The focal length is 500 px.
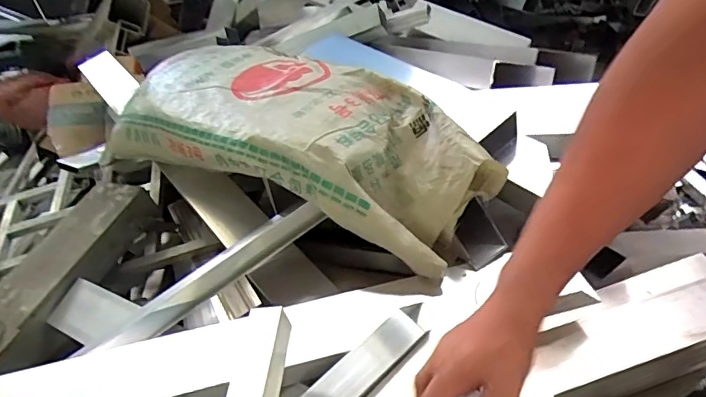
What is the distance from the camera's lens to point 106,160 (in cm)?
122.2

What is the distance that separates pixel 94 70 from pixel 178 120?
63.0 centimetres

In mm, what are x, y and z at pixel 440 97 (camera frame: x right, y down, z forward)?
(206, -237, 1167)

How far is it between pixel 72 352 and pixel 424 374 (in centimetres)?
70.6

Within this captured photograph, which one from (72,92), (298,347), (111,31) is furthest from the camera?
(111,31)

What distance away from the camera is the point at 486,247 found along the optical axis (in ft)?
2.635

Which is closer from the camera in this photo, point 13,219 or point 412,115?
point 412,115

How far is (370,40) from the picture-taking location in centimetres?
136.7

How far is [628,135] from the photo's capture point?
335 millimetres

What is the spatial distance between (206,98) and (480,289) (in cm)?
60.6

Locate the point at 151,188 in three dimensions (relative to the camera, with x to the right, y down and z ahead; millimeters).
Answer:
(-497, -24, 1220)

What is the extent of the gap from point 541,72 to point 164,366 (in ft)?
3.250

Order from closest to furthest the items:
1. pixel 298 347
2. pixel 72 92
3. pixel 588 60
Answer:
pixel 298 347 → pixel 588 60 → pixel 72 92

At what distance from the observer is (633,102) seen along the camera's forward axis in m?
0.329

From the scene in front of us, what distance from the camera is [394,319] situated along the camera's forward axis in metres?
0.680

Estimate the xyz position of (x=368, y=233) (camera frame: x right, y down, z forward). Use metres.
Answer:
(0.023, 0.054, 0.765)

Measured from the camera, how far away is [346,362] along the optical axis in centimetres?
63.7

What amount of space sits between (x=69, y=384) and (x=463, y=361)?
57.2 centimetres

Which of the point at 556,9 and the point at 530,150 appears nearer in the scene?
the point at 530,150

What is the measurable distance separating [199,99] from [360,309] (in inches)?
20.05

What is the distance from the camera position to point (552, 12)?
2564 millimetres

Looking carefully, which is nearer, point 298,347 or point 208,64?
point 298,347

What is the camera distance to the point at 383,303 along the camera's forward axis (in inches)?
29.46
